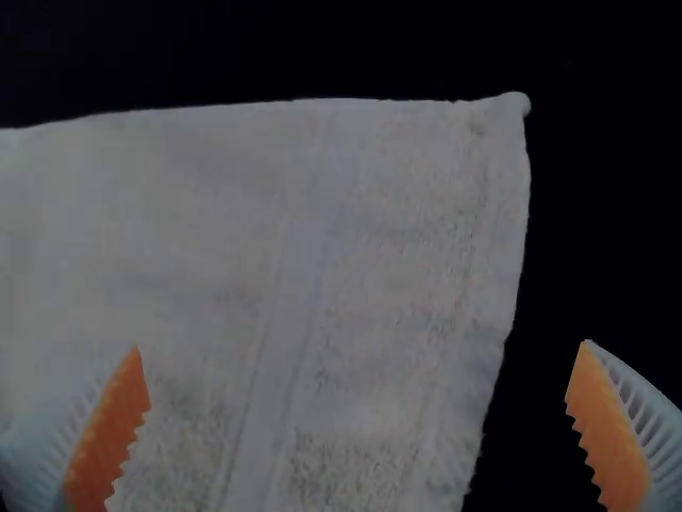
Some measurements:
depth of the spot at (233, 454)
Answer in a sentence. In this image, the depth of the spot at (233, 454) is roughly 20.0 centimeters.
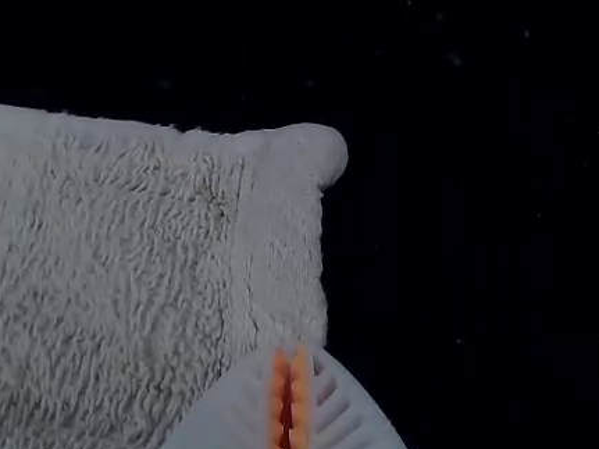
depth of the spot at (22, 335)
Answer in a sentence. In this image, the depth of the spot at (22, 335) is roughly 12.8 centimeters.
